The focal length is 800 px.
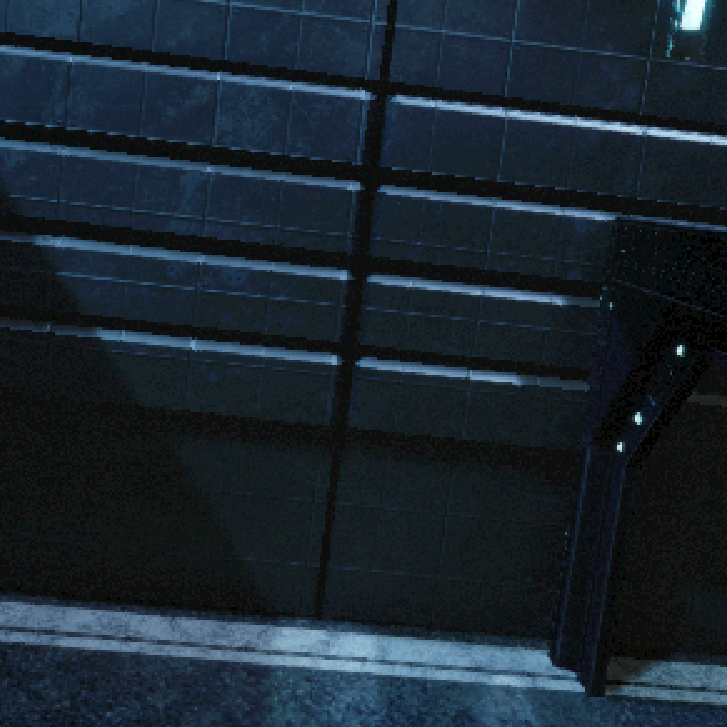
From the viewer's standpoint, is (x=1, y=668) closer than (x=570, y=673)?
Yes

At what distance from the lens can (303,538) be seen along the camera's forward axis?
9.31 metres

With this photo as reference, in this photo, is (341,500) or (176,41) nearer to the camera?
(176,41)

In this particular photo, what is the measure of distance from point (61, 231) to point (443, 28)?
4599mm

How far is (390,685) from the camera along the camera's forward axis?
8611 mm

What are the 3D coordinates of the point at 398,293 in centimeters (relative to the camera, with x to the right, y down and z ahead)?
(36, -79, 851)

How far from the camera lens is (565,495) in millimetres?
9408

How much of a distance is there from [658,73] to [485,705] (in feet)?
22.2

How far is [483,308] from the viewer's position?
8.61 m

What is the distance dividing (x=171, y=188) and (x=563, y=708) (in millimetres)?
6611

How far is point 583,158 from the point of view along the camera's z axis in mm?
8302

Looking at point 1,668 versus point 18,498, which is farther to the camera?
point 18,498

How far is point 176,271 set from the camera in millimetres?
8292

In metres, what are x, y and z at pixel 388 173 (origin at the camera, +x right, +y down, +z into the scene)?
(0.25, -2.04, 8.26)

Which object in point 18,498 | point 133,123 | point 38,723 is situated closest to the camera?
point 38,723

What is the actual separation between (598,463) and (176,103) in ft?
19.1

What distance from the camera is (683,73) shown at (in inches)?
329

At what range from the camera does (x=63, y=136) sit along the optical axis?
7.96 m

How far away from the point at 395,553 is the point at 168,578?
2563 mm

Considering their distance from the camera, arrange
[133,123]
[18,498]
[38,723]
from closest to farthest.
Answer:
[38,723] → [133,123] → [18,498]

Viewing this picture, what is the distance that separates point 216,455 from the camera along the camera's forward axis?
9015mm

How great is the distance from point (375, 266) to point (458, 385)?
5.17ft

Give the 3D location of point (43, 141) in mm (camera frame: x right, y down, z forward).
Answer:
(-3375, -2362, 8081)
